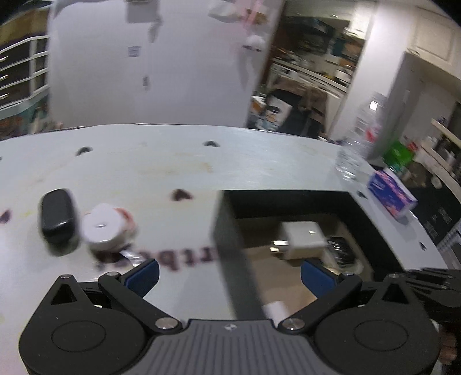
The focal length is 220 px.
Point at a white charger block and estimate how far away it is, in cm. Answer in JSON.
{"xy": [300, 240], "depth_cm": 24.2}
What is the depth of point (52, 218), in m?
0.179
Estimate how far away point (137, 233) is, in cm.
23.4
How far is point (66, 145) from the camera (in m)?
0.325
